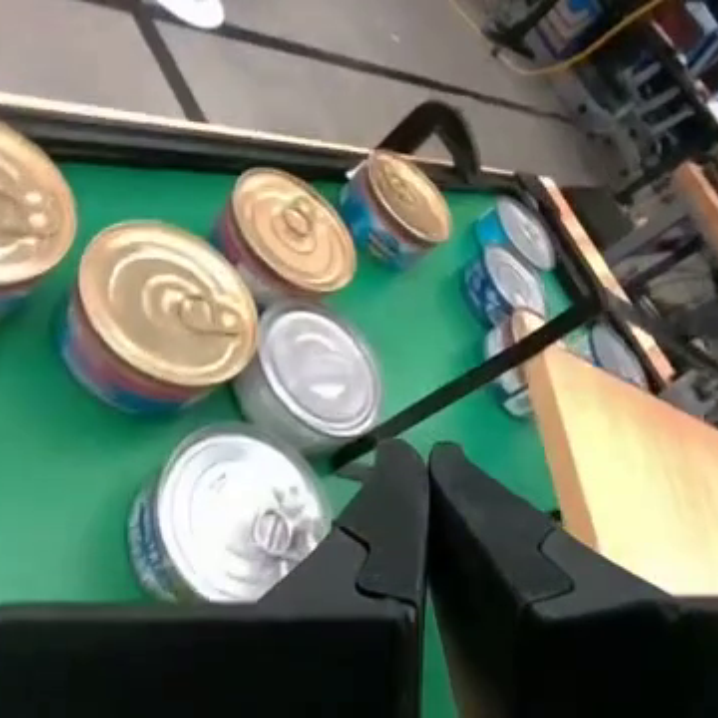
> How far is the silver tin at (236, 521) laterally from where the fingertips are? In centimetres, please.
Left: 6.3 centimetres
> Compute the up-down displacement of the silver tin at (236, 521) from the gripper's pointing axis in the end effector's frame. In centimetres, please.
Down: 10.0 centimetres
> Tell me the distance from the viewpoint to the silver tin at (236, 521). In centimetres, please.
27.4 centimetres
